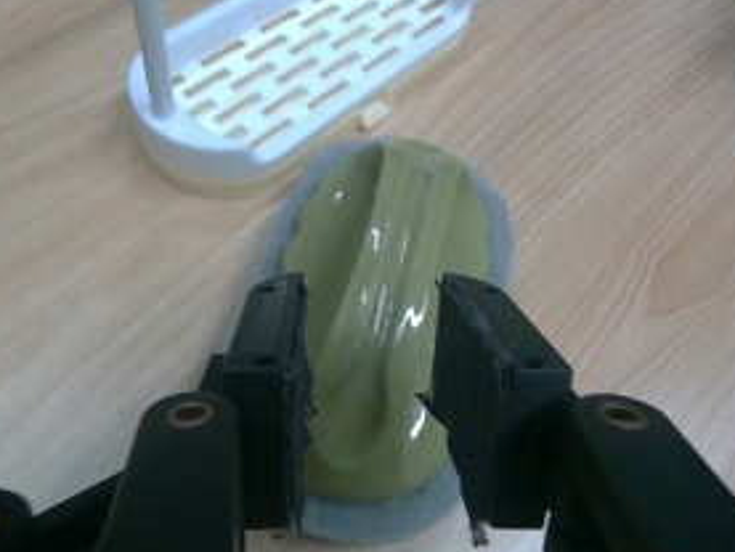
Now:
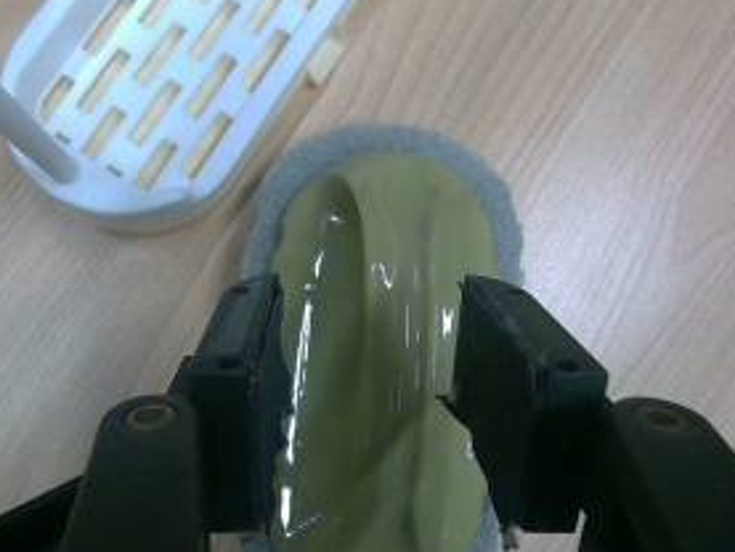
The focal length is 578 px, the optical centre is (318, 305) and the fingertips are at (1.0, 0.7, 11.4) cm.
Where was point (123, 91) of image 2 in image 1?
[221, 91]
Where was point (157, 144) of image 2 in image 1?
[234, 126]
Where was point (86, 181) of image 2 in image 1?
[177, 122]
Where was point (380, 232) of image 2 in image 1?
[389, 193]
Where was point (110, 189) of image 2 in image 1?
[192, 131]
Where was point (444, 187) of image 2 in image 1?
[455, 172]
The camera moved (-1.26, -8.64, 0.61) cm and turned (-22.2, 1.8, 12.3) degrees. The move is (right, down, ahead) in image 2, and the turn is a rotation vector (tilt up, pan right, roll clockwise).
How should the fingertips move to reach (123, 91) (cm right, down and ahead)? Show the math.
Match in image 1: (221, 91)
Lens distortion: small
Corrected for the turn = (221, 91) rotated by (22.2, -1.8, -12.3) degrees = (91, -187)
Shift in y = -187 - 91 = -278 px
Pixels from centre = -187 - 305 = -492 px
Depth = (focal length * move down - pixels from centre * move ahead) / shift = (578 * (-8.64) - (-492) * 0.61) / (-278) = (-4993.92 - (-300.12)) / (-278) = -4693.8 / (-278) = 16.9 cm
Right of the camera = (x - centre x) * depth / focal length = (123 - 318) * 16.9 / 578 = -5.7 cm
Down from the camera = (y - centre y) * depth / focal length = (91 - 305) * 16.9 / 578 = -6.3 cm
From the fingertips = (right, down, depth) - fingertips = (-5.7, -6.3, 16.9) - (1.0, 0.7, 11.4) = (-6.7, -7.0, 5.5) cm
Would closing now pinch that exact spot? no
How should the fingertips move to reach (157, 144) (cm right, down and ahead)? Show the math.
Match in image 1: (234, 126)
Lens distortion: small
Corrected for the turn = (234, 126) rotated by (22.2, -1.8, -12.3) degrees = (121, -138)
Shift in y = -138 - 144 = -282 px
Pixels from centre = -138 - 305 = -443 px
Depth = (focal length * move down - pixels from centre * move ahead) / shift = (578 * (-8.64) - (-443) * 0.61) / (-282) = (-4993.92 - (-270.23)) / (-282) = -4723.69 / (-282) = 16.8 cm
Right of the camera = (x - centre x) * depth / focal length = (157 - 318) * 16.8 / 578 = -4.7 cm
Down from the camera = (y - centre y) * depth / focal length = (144 - 305) * 16.8 / 578 = -4.7 cm
From the fingertips = (right, down, depth) - fingertips = (-4.7, -4.7, 16.8) - (1.0, 0.7, 11.4) = (-5.7, -5.4, 5.4) cm
Would closing now pinch that exact spot? no
